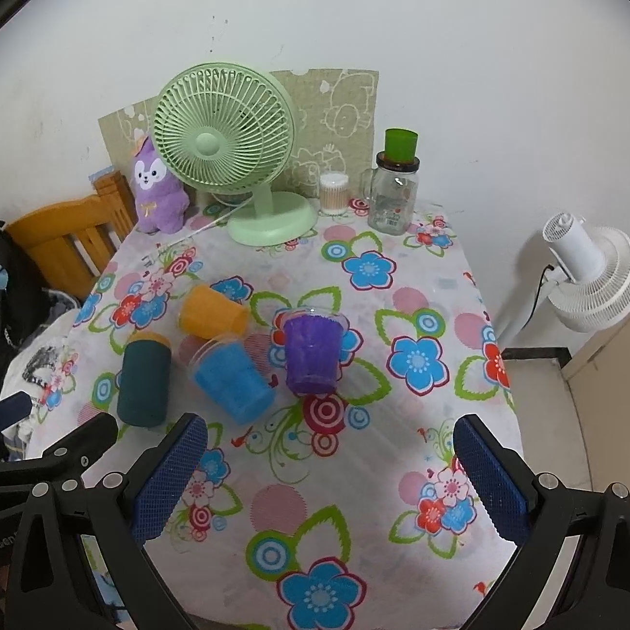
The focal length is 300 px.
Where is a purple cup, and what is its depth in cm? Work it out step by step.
Location: (314, 333)
Opposite edges: (285, 352), (340, 349)
Apparent size = √((340 − 285)² + (352 − 349)²) = 55 px
True size ≈ 5.9 cm
Depth = focal length × true size / apparent size = 300 × 5.9 / 55 = 32.2 cm
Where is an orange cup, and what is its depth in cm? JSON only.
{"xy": [209, 316], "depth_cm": 34.0}
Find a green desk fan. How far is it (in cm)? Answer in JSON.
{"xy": [225, 121], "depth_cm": 28.1}
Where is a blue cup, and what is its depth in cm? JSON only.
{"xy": [223, 370], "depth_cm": 28.8}
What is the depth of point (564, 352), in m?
1.114
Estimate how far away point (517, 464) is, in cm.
7.2
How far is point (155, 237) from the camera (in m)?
0.541
